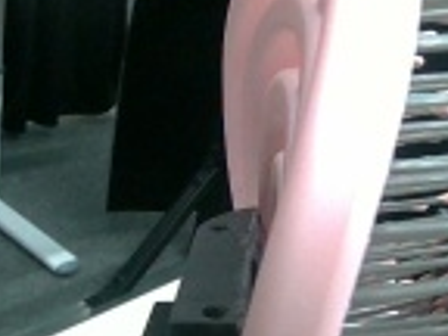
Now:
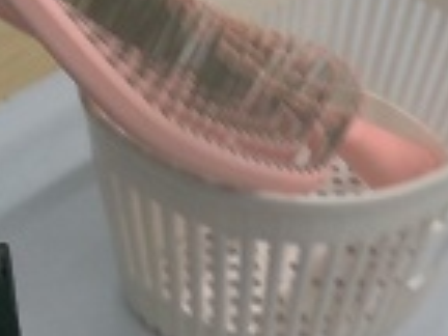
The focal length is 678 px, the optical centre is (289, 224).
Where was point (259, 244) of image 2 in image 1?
out of view
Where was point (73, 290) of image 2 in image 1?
out of view
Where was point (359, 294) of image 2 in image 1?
out of view
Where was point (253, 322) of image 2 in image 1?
out of view
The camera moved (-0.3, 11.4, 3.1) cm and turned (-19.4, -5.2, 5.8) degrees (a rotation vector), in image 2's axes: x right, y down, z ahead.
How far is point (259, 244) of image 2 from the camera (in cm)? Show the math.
Same point in image 1: out of view, so can't triangulate
Depth ~ 18.8 cm
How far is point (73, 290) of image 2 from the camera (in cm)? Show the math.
Same point in image 1: out of view, so can't triangulate
Depth ~ 26.7 cm
